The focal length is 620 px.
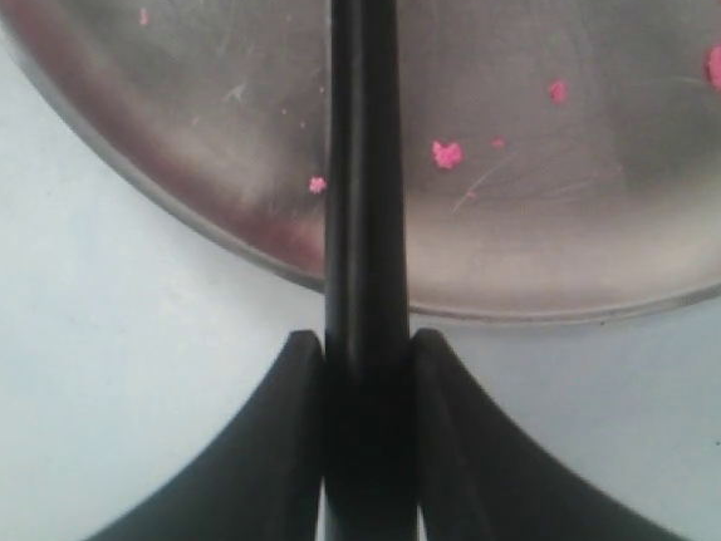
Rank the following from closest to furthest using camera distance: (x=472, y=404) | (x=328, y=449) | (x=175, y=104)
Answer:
1. (x=472, y=404)
2. (x=328, y=449)
3. (x=175, y=104)

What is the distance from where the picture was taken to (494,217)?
0.16 metres

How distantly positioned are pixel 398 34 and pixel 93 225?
9.4cm

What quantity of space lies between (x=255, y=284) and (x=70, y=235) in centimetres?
5.0

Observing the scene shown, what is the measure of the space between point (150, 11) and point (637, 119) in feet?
0.41

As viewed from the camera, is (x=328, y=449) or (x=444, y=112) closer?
(x=328, y=449)

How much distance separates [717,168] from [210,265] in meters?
0.13

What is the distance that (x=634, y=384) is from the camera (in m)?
0.17

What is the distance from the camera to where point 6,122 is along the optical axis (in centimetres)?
16.1

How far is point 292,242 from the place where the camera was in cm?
15.6

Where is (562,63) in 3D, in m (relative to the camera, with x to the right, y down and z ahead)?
(0.051, -0.052, 0.155)

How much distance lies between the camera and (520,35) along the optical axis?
6.04 inches

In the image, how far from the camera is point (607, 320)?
0.546 feet

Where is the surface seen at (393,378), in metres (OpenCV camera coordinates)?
(0.006, 0.021, 0.120)

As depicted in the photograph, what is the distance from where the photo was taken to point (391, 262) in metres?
0.12

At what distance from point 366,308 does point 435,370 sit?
0.79 inches

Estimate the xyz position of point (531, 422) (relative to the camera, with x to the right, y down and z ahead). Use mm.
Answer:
(47, 41, 172)

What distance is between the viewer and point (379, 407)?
11.9 centimetres

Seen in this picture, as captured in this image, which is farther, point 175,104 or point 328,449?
point 175,104

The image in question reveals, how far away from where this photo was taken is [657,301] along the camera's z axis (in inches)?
6.34

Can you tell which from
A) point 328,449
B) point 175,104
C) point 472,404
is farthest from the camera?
point 175,104

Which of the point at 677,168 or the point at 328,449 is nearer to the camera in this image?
the point at 328,449
